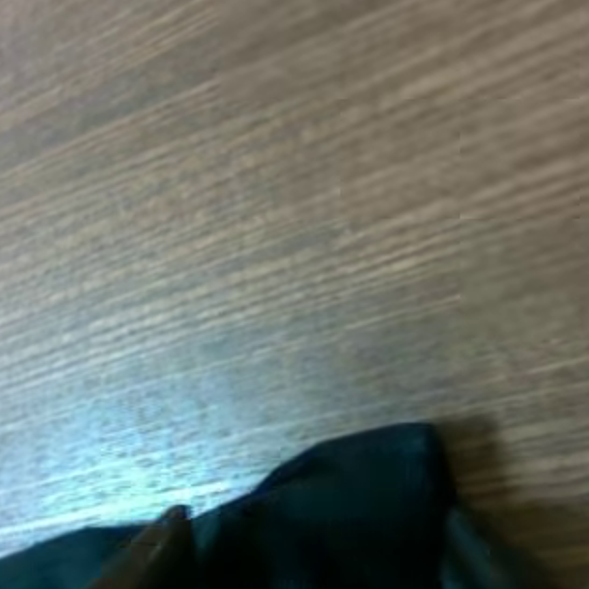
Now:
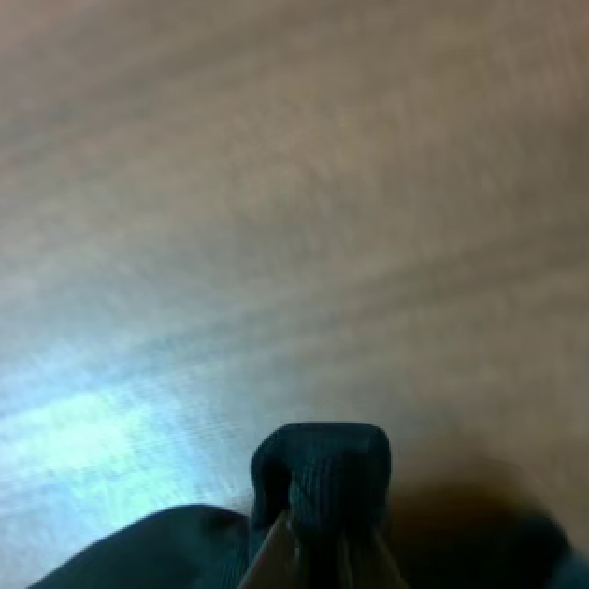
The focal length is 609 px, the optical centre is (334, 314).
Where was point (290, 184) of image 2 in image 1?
[158, 338]
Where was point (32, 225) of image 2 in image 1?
out of view
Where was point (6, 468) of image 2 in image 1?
out of view
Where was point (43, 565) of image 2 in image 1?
out of view
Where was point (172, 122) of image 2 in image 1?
[16, 225]
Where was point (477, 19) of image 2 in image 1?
[482, 53]
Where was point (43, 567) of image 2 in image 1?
out of view
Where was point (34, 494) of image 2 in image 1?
out of view
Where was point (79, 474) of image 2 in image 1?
out of view
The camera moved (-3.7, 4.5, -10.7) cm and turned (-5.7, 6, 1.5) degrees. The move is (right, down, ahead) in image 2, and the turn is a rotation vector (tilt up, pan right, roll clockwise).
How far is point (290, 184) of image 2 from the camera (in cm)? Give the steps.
Same point in image 1: (158, 338)
Lens distortion: small
Corrected for the turn = (158, 338) rotated by (5.7, -6, -1.5) degrees = (86, 283)
Parallax in x = 86 − 290 = -204 px
Pixels from centre = 86 − 334 = -248 px
Depth = (focal length × move right − pixels from centre × move ahead) / parallax = (609 × (-3.7) − (-248) × (-10.7)) / (-204) = (-2253.3 − 2653.6) / (-204) = -4906.9 / (-204) = 24.1 cm
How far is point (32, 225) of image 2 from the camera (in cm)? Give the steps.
Same point in image 1: out of view, so can't triangulate
Estimated depth ≈ 28.4 cm
